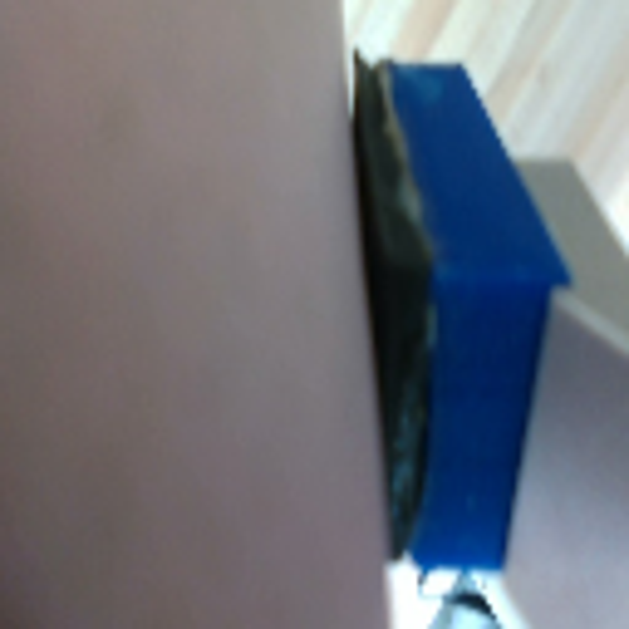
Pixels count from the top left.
[request] Estimate how far from the lens the spot at pixel (x=474, y=51) is. Answer in centimeters. Return JSON.
[reply] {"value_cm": 58.1}
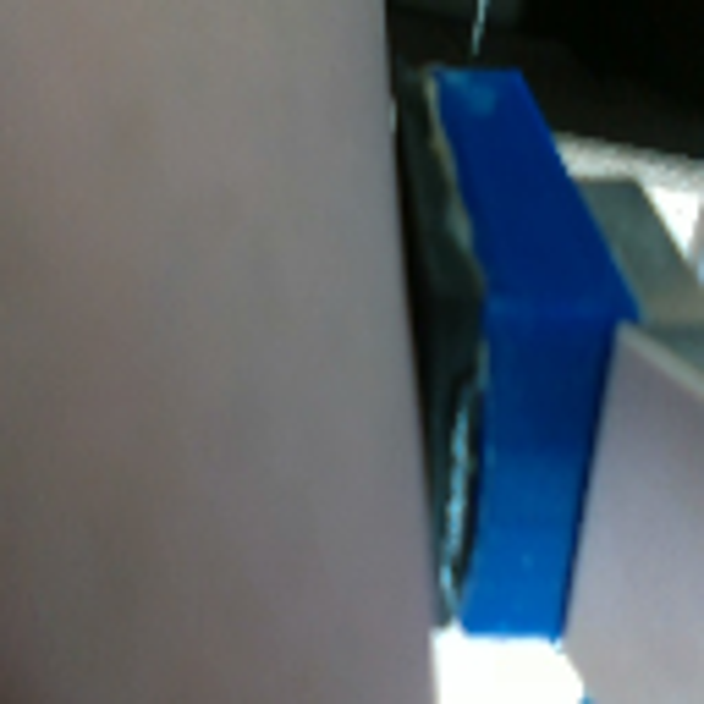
[request] Estimate how far from the lens the spot at pixel (x=629, y=41) is. Answer in centimeters. Return JSON.
[reply] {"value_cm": 63.4}
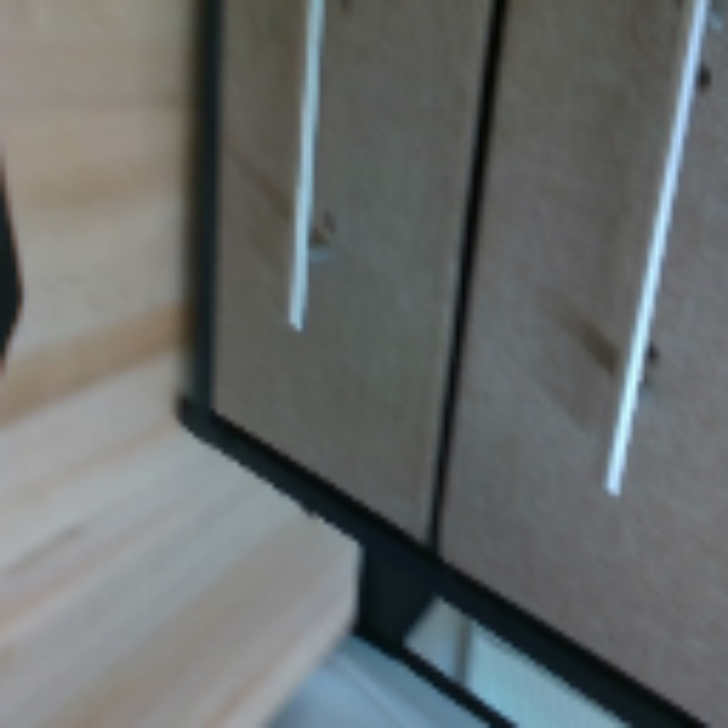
[request] Estimate how far from the lens the spot at pixel (x=526, y=463) is. Answer in centimeters. Return JSON.
[reply] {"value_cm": 42.8}
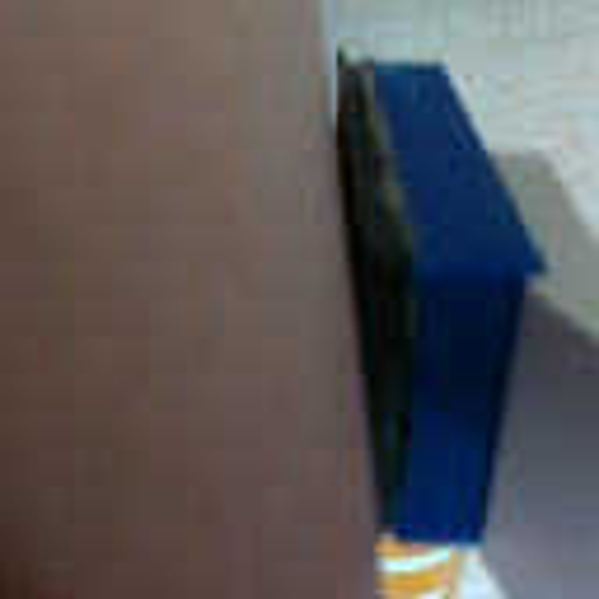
[request] Estimate how far from the lens the spot at pixel (x=531, y=100) is. Answer in centimeters. Return JSON.
[reply] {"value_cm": 12.6}
